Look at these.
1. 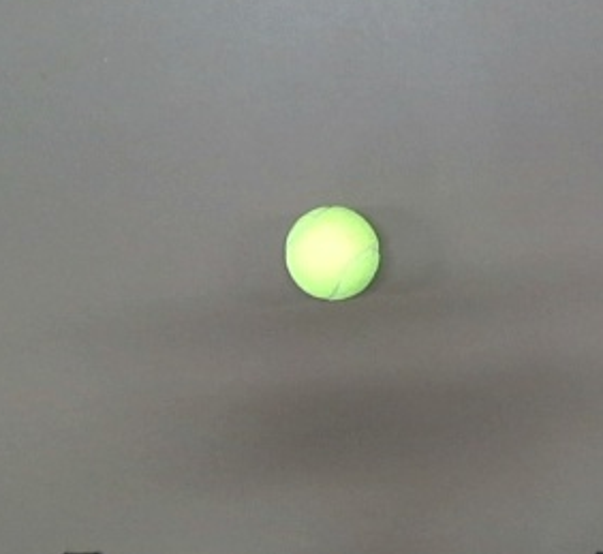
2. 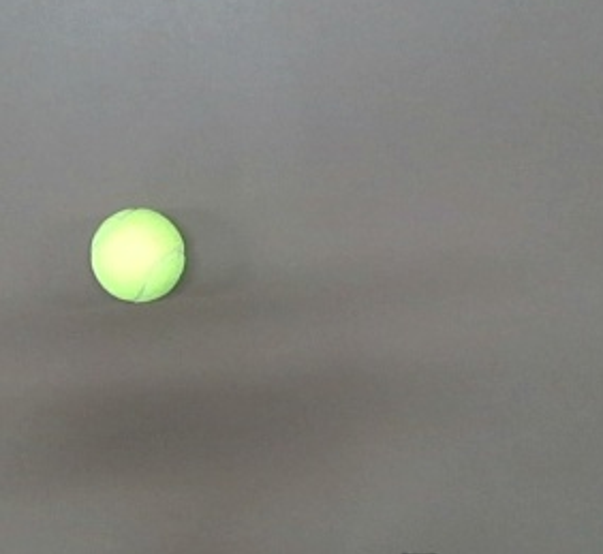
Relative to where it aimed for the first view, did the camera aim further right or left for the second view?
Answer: right
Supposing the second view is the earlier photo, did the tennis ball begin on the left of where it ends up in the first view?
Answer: yes
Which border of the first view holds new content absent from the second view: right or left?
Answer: left
